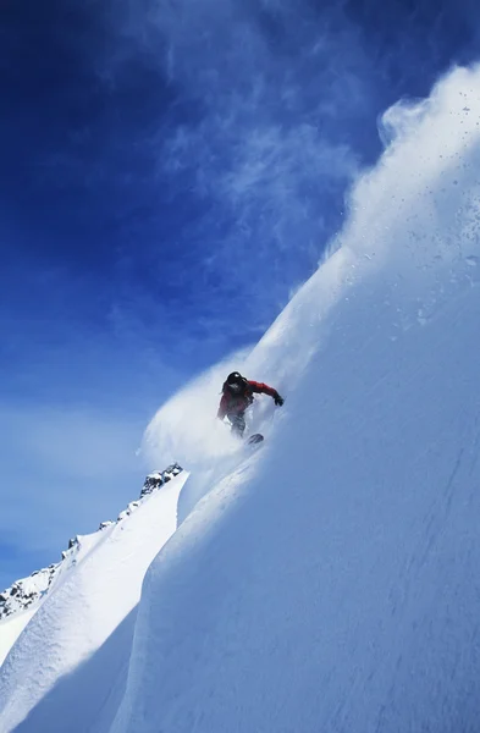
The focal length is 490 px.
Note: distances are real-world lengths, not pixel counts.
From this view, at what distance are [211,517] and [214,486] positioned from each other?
224cm

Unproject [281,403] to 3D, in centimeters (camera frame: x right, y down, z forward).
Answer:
(98, 87, 1141)

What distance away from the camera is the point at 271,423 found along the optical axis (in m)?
11.1

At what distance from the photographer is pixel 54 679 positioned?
13.3 metres

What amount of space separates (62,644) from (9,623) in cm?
2729

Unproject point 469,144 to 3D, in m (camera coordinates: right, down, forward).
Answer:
(4.65, -4.49, 9.84)

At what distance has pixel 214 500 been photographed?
992 centimetres

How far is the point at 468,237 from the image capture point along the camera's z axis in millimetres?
8422

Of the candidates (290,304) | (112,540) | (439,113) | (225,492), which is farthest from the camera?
(112,540)

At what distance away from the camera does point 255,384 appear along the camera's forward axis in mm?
11969

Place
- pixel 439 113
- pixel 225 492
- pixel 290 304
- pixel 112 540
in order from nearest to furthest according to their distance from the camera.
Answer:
1. pixel 225 492
2. pixel 439 113
3. pixel 290 304
4. pixel 112 540

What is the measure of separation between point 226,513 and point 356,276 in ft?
19.3

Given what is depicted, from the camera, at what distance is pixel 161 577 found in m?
9.03

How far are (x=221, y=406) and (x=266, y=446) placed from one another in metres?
3.16

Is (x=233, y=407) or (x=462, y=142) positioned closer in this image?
(x=462, y=142)

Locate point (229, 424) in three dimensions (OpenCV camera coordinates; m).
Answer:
(-0.31, 1.65, 13.83)

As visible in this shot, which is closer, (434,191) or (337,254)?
(434,191)

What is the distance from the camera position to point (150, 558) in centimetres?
1697

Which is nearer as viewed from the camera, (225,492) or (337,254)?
(225,492)

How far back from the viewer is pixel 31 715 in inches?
504

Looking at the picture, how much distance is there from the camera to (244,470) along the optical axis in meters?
10.0

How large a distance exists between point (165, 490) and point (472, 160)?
56.8 ft

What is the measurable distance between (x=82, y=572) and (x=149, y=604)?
924cm
